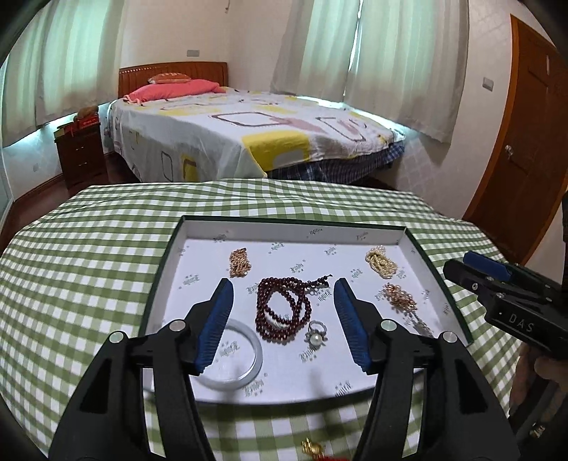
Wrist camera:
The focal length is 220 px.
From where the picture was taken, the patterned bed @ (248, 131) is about 50.1 cm away.
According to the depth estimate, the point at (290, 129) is 56.9 cm from the camera.
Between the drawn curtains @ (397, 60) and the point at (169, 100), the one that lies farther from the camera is the point at (169, 100).
